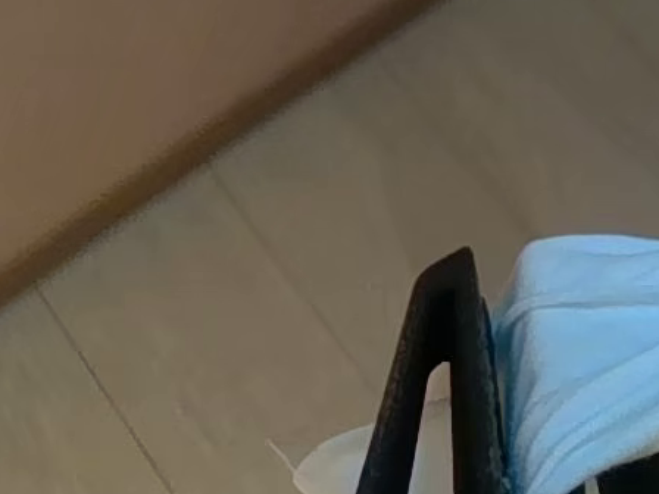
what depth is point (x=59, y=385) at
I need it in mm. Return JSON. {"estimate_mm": 876}
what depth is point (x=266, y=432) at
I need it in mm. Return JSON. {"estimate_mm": 830}
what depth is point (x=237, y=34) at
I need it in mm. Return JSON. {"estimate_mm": 719}
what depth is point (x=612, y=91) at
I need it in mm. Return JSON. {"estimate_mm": 874}
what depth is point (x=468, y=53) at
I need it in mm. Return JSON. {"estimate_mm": 910}
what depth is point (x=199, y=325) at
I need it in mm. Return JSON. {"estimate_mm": 878}
